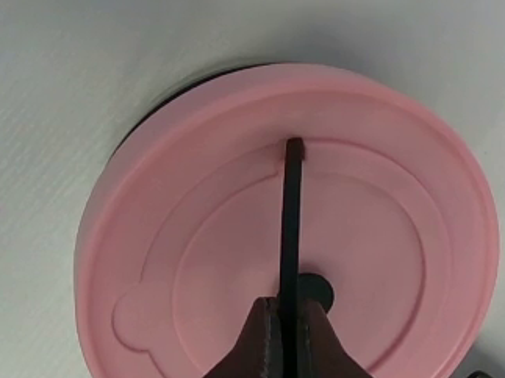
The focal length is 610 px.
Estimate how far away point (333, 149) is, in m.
0.15
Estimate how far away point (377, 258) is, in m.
0.17
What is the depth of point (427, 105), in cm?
23.9
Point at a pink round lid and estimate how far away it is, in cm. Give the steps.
Position in the image: (177, 244)
Edge pixels: (77, 244), (497, 232)
Apparent size = √((497 − 77)² + (244 − 232)²) = 420 px
True size ≈ 11.2 cm
Depth = focal length × true size ÷ apparent size = 610 × 11.2 ÷ 420 = 16.3 cm
